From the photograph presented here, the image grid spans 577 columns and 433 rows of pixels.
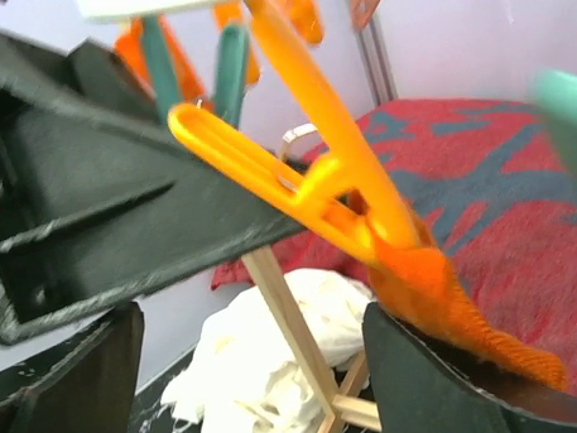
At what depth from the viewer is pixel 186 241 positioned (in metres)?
0.12

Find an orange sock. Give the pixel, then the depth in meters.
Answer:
[462,313], 0.109 meters

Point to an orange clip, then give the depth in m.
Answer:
(313, 183), 0.110 m

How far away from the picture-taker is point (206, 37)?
0.68 metres

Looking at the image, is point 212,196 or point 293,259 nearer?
point 212,196

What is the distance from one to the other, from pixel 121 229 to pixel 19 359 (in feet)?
2.09

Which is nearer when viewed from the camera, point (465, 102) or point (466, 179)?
point (466, 179)

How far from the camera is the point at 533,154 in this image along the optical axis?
51.3cm

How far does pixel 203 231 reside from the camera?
0.12 m

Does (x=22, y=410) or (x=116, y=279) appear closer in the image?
(x=22, y=410)

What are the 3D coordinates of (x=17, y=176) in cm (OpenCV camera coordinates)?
(-7.5, -1.1, 13.2)

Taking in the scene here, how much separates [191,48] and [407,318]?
0.63 metres

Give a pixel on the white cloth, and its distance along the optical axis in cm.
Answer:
(249,385), 52.0 cm

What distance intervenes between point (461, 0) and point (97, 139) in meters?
0.67

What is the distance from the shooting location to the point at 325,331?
0.54 metres

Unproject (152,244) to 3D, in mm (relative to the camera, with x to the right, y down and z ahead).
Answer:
(-34, 7, 123)

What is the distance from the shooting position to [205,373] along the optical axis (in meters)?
0.59

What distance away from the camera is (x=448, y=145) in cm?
58.3

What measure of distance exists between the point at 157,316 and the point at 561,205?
549 mm

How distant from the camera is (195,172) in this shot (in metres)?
0.12
